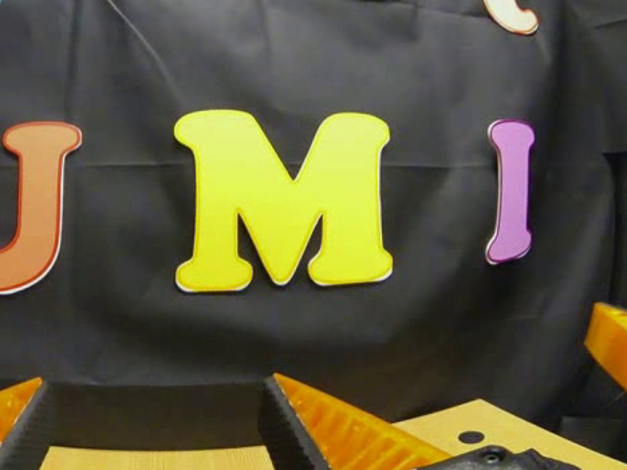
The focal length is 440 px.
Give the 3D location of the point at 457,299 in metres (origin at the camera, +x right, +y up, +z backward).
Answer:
(0.280, -0.135, -0.778)

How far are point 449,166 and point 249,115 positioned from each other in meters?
0.374

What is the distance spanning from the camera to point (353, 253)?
69.3cm

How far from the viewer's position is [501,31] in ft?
2.659

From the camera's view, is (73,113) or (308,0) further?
(308,0)

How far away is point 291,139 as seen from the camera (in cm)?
64.9

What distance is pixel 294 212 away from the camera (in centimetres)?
65.2

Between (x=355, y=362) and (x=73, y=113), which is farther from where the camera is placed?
(x=355, y=362)

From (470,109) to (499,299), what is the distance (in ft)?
1.379

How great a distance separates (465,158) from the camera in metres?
0.762

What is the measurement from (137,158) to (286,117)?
0.240 m

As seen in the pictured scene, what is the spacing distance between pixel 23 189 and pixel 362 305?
57.2 centimetres

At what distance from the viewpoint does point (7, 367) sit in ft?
1.644

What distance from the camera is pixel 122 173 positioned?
1.855 feet

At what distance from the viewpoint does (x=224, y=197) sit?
612mm

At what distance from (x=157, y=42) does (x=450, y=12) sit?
60.1 cm

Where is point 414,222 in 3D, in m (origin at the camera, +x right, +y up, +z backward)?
(0.177, 0.021, -0.729)

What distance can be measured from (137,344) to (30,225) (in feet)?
0.851

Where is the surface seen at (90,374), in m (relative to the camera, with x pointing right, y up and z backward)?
(-0.317, -0.247, -0.549)

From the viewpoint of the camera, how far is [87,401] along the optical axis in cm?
55.7
